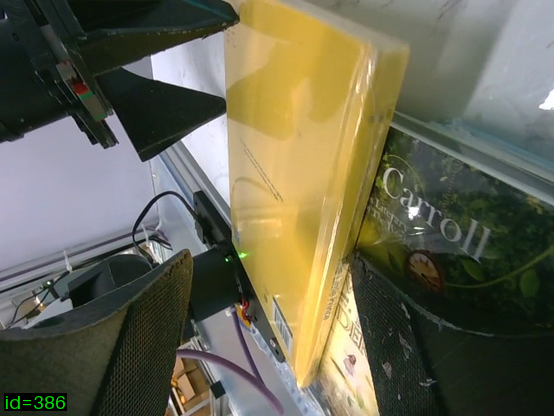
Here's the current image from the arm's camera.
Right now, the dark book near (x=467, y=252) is 79 mm from the gripper tips.
